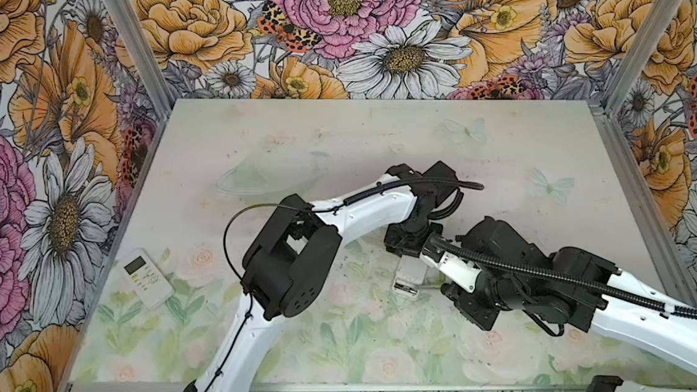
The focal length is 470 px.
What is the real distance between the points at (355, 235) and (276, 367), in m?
0.37
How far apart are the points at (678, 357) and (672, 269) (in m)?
0.58
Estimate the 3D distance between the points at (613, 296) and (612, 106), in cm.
91.5
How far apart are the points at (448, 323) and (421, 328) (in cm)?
5.3
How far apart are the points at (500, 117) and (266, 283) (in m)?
0.84
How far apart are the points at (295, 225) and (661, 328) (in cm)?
42.4
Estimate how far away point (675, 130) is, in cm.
103.4
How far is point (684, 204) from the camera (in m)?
1.00
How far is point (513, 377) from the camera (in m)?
0.81
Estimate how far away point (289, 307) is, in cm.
55.8
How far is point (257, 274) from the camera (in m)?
0.58
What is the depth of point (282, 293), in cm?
56.0
